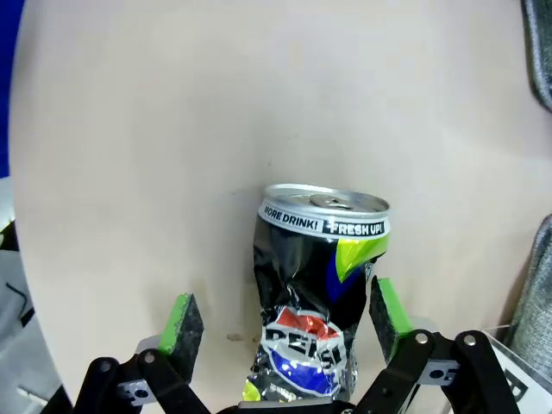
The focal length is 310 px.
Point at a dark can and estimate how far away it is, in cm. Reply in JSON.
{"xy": [319, 285], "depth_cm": 11.1}
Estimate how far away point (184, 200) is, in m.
0.160
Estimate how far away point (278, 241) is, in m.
0.111
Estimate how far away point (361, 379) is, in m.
0.183
